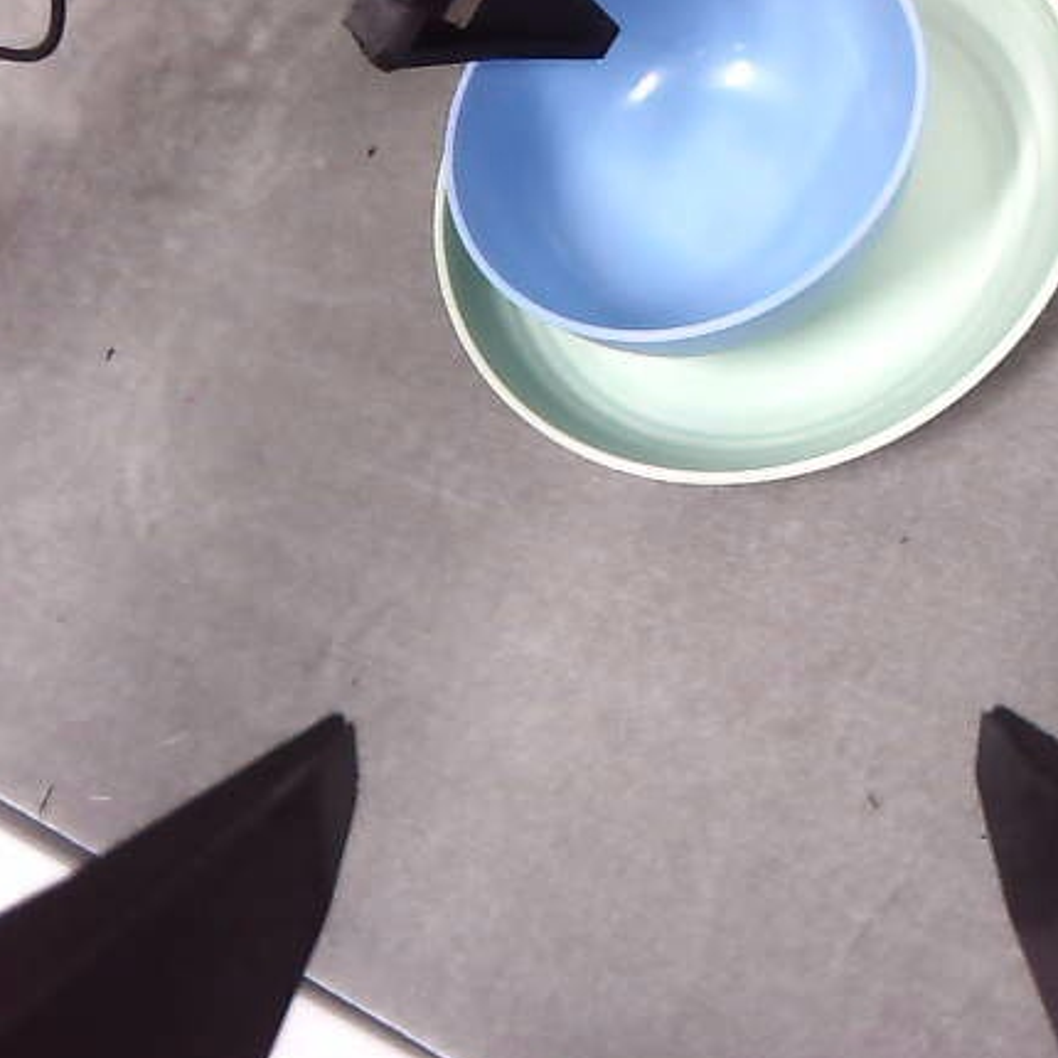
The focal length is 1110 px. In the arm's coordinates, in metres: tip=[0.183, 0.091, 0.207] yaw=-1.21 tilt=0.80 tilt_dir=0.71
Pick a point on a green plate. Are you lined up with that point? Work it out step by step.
Green plate: pixel (960, 269)
Where the gripper would land if lowered vertically: (900, 843)
Gap right in the picture ≈ 0.030 m
Gap up in the picture ≈ 0.162 m
Picture right, in the arm's axes = (cos(yaw), sin(yaw)) = (cos(-1.21), sin(-1.21)) = (0.353, -0.936)
Picture up, in the arm's axes = (-sin(yaw), cos(yaw)) = (0.936, 0.353)
Move = gap right · picture right + gap up · picture up = 0.030 · (0.353, -0.936) + 0.162 · (0.936, 0.353) = (0.162, 0.029) m
Goal = tip + move = (0.183, 0.091) + (0.162, 0.029) = (0.345, 0.120) m
Length of the move = √(0.162² + 0.029²) = 0.165 m
Lined up (within 0.02 m)? 0.165 ≥ 0.02, so no
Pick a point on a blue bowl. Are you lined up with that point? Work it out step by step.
Blue bowl: pixel (660, 190)
Where the gripper would land if lowered vertically: (900, 843)
Gap right in the picture ≈ -0.064 m
Gap up in the picture ≈ 0.207 m
Picture right, in the arm's axes = (cos(yaw), sin(yaw)) = (cos(-1.21), sin(-1.21)) = (0.353, -0.936)
Picture up, in the arm's axes = (-sin(yaw), cos(yaw)) = (0.936, 0.353)
Move = gap right · picture right + gap up · picture up = -0.064 · (0.353, -0.936) + 0.207 · (0.936, 0.353) = (0.171, 0.133) m
Goal = tip + move = (0.183, 0.091) + (0.171, 0.133) = (0.354, 0.224) m
Length of the move = √(0.171² + 0.133²) = 0.217 m
Lined up (within 0.02 m)? 0.217 ≥ 0.02, so no
